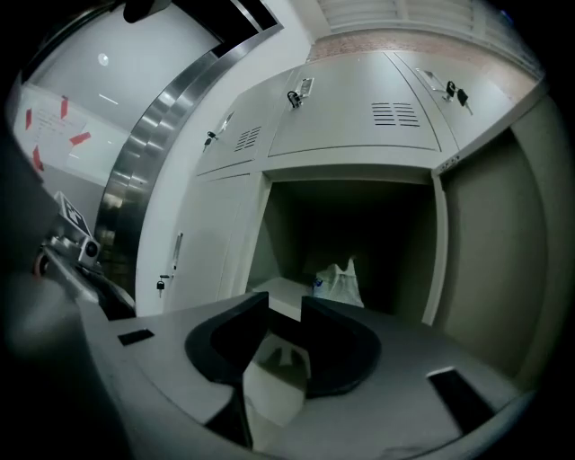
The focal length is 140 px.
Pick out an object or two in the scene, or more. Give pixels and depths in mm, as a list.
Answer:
- shelf (282, 294): 256 mm
- pale crumpled plastic bag (340, 280): 218 mm
- locker (346, 171): 163 mm

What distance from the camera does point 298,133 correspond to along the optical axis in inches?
8.06

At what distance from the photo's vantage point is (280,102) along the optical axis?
0.258 metres

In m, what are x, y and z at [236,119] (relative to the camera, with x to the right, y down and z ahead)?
(-0.155, -0.346, 0.348)

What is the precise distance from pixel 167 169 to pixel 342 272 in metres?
0.563

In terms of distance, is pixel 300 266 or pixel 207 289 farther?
pixel 300 266

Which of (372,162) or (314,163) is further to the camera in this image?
(314,163)

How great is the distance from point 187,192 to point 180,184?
0.056m

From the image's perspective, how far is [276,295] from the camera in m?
0.242

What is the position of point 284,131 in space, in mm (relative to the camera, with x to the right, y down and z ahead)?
(-3, -181, 223)

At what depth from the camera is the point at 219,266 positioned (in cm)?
22.1

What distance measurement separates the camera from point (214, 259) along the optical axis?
0.232 meters

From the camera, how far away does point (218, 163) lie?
0.312 metres

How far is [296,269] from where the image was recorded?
0.484 meters

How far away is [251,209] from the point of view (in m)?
0.214

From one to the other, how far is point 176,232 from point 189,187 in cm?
15.2

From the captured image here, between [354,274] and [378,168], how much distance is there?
0.164 meters

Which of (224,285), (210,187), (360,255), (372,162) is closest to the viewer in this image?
(372,162)
